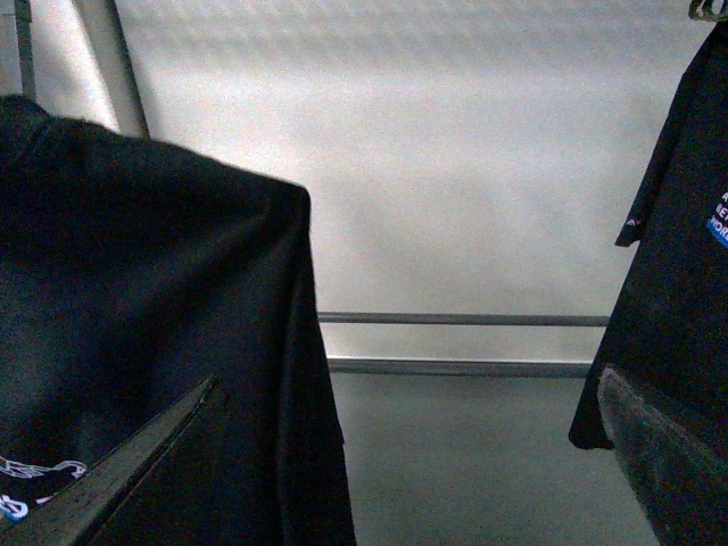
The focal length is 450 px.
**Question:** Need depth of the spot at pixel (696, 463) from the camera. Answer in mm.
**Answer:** 73 millimetres

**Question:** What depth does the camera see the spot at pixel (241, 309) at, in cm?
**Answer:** 17.7 centimetres

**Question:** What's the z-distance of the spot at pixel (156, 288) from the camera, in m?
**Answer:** 0.172 metres

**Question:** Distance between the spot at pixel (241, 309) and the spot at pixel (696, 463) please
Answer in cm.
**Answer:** 14.6 centimetres

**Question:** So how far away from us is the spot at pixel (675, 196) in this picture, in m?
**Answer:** 0.640 metres

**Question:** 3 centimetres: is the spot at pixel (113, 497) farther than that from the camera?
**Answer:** yes

